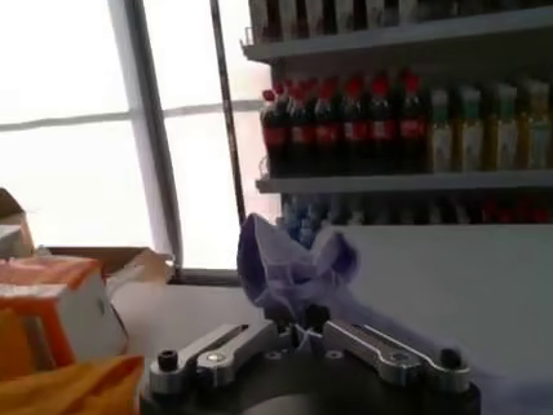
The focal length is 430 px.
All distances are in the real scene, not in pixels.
> How far from the point at (118, 202) is the point at (315, 88)? Round it.
4 feet
> Pick the nearer of the point at (207, 175) and the point at (417, 177).
the point at (417, 177)
> Find the distance between the point at (383, 242) and the camera. Round it.
2 feet
> how about the point at (118, 202), is it farther than 20 feet from the camera
no
